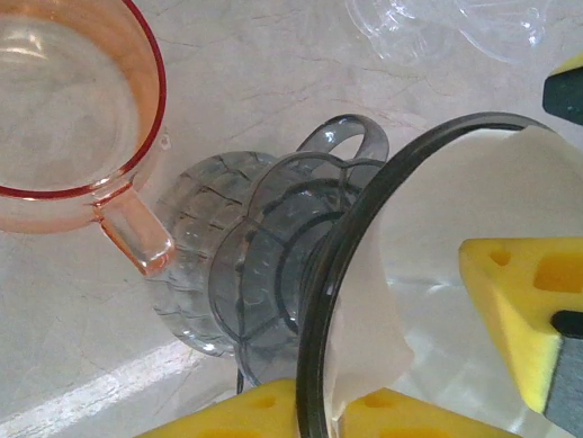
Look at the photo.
For the dripper seen at (261, 267) and the orange cup seen at (42, 87), the object farther from the fingertips of the gripper is the orange cup.
the orange cup seen at (42, 87) is the destination; in depth from the camera, the coffee filter seen at (492, 211) goes farther
With respect to the dripper seen at (261, 267), the coffee filter seen at (492, 211) is positioned to the right in the frame.
In image terms, the vertical direction the coffee filter seen at (492, 211) must move to reach the orange cup seen at (42, 87) is up.
